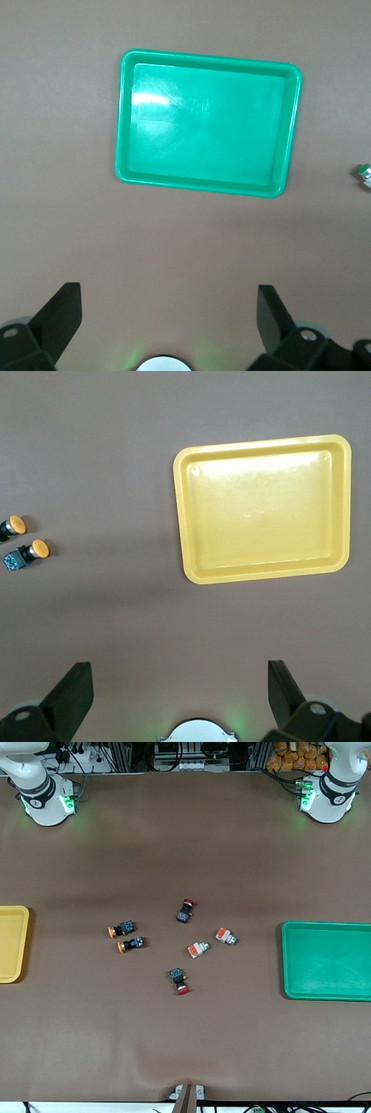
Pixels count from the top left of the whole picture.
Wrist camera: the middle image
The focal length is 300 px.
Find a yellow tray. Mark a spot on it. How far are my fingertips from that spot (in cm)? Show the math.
Where the fingertips would meet: pixel (180, 666), depth: about 16.4 cm
Yellow tray: pixel (260, 444), depth: about 55.4 cm
Ahead = object depth - fingertip depth = 55.4 - 16.4 = 39.0 cm
Right of the fingertips: about 12.3 cm
Down from the fingertips: about -27.0 cm
Total distance = sqrt(ahead^2 + right^2 + down^2) = sqrt(39.0^2 + 12.3^2 + (-27.0)^2) = 49.0 cm
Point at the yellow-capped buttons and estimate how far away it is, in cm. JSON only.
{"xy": [27, 555], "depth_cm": 58.4}
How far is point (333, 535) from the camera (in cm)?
60.7
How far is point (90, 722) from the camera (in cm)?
70.7
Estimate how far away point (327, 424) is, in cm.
56.0
